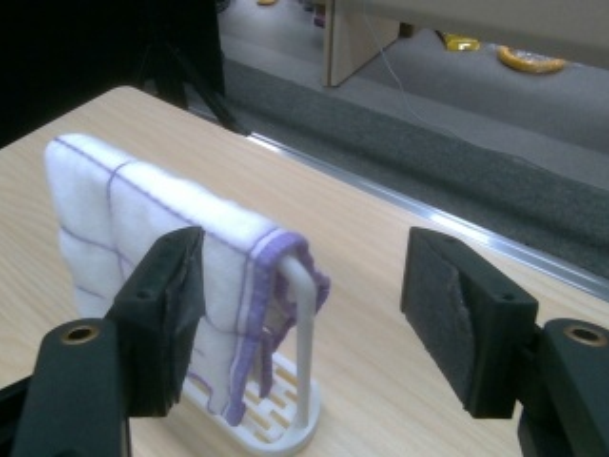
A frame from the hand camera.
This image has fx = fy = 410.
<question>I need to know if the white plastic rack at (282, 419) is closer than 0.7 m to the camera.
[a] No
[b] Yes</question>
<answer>[b] Yes</answer>
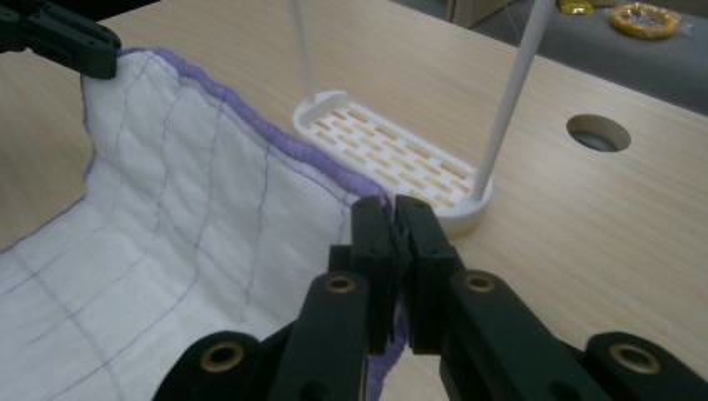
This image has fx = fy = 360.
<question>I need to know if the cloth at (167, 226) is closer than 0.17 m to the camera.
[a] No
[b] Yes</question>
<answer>[a] No</answer>
